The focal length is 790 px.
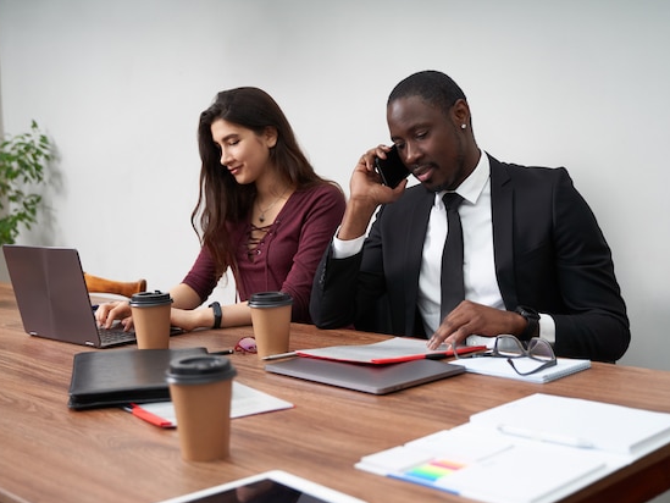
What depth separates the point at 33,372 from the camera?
4.97 feet

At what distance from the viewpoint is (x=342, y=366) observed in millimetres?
1412

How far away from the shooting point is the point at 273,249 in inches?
97.4

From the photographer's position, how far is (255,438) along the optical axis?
1.04 meters

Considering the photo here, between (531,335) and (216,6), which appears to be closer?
(531,335)

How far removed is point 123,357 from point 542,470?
35.0 inches

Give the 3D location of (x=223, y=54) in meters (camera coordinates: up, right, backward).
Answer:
(0.96, -0.54, -3.87)

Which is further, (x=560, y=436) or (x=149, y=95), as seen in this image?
(x=149, y=95)

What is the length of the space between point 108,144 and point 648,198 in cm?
325

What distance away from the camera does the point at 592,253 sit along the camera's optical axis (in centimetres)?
195

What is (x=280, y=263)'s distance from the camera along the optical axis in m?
2.47

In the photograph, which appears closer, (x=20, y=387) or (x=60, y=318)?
(x=20, y=387)

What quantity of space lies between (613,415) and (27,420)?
83 cm

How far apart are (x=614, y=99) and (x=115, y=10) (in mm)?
3090

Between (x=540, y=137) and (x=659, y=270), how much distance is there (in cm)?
58

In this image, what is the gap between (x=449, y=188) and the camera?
82.5 inches

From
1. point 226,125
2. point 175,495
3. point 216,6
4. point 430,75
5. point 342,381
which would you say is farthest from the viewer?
point 216,6

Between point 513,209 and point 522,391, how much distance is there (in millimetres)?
840

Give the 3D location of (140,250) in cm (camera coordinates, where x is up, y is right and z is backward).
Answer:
(0, -111, -452)

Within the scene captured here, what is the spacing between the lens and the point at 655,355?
246 cm

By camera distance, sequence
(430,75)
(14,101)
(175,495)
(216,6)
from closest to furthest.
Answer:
(175,495) < (430,75) < (216,6) < (14,101)

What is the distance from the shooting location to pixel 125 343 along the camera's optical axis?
184 cm

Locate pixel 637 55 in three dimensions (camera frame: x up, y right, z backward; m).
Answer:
(0.59, 0.91, -2.38)
